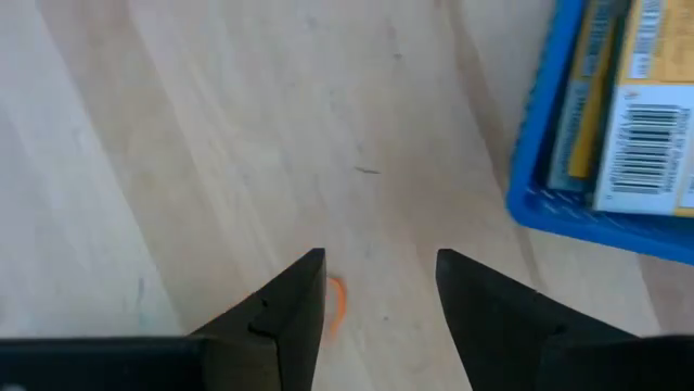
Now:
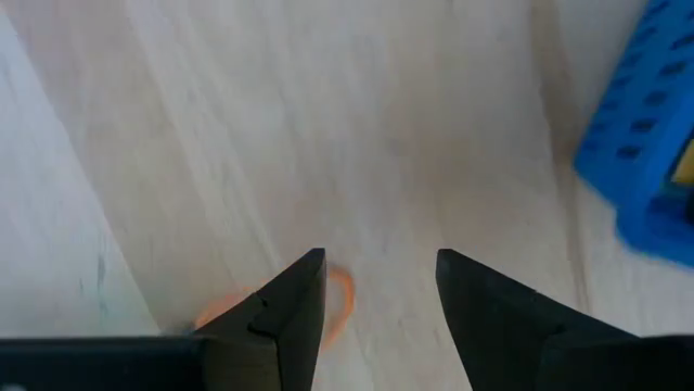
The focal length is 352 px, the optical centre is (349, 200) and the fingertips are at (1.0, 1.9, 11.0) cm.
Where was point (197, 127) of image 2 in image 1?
[214, 167]
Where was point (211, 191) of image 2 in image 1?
[227, 216]
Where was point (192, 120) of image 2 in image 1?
[210, 161]
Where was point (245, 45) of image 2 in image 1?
[248, 101]
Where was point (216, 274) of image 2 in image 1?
[234, 288]
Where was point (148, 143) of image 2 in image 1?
[177, 182]
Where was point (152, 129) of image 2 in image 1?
[180, 170]
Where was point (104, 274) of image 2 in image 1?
[144, 292]
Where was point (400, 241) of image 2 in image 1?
[381, 250]
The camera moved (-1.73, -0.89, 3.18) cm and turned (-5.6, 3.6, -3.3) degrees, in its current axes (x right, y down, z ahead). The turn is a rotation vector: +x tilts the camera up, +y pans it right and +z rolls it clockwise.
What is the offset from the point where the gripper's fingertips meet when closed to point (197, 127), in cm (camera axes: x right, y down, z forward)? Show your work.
Same point in image 1: (214, 167)
Lens distortion: small
With the camera's turn undone = (214, 167) rotated by (5.6, -3.6, 3.3) degrees = (189, 122)
Disparity in x = 189 − 197 = -8 px, too small to triangulate
Estimated depth ≈ 14.1 cm
Right of the camera = (x − centre x) × depth / focal length = (197 − 349) × 14.1 / 352 = -6.1 cm
Down from the camera = (y − centre y) × depth / focal length = (127 − 200) × 14.1 / 352 = -2.9 cm
Offset = (right, down, depth) − fingertips = (-6.1, -2.9, 14.1) − (1.0, 1.9, 11.0) = (-7.1, -4.8, 3.1) cm
Is that point where the fingertips would close? no
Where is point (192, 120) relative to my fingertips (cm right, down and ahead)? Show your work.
Same point in image 1: (210, 161)
Lens distortion: small
With the camera's turn undone = (210, 161) rotated by (5.6, -3.6, 3.3) degrees = (185, 115)
Disparity in x = 185 − 192 = -7 px, too small to triangulate
Estimated depth ≈ 14.1 cm
Right of the camera = (x − centre x) × depth / focal length = (192 − 349) × 14.1 / 352 = -6.3 cm
Down from the camera = (y − centre y) × depth / focal length = (120 − 200) × 14.1 / 352 = -3.2 cm
Offset = (right, down, depth) − fingertips = (-6.3, -3.2, 14.1) − (1.0, 1.9, 11.0) = (-7.3, -5.1, 3.1) cm
Is that point where the fingertips would close? no
